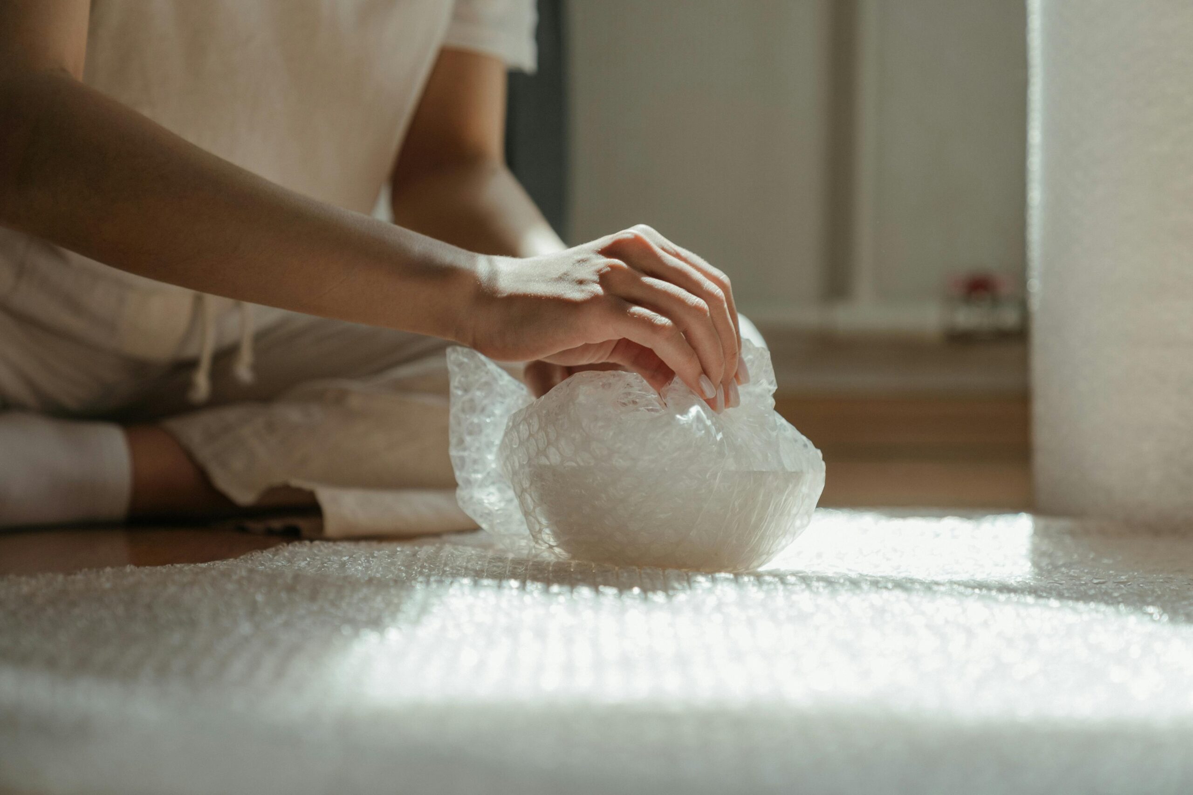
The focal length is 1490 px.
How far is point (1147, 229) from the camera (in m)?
0.97
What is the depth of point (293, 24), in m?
1.01
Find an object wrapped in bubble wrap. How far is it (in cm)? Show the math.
Pixel: (630, 466)
Edge pixels: (451, 441), (820, 491)
Size in pixels = √((820 − 451)² + (491 − 441)²) = 372 px
Physical size ≈ 19.5 cm
Distance = focal length × physical size ÷ size in pixels = 1490 × 19.5 ÷ 372 = 78.1 cm
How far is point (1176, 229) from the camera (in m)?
0.96
